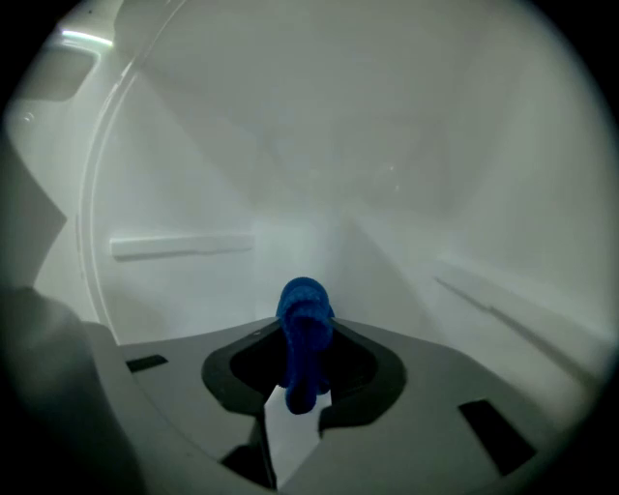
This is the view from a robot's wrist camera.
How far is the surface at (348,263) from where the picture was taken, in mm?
140

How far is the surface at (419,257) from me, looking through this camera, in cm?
11.3

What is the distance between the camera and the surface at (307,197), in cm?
15.0

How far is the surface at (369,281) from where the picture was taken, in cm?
13.3

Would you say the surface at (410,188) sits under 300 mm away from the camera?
Yes.

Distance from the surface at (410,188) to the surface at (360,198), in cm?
4.7

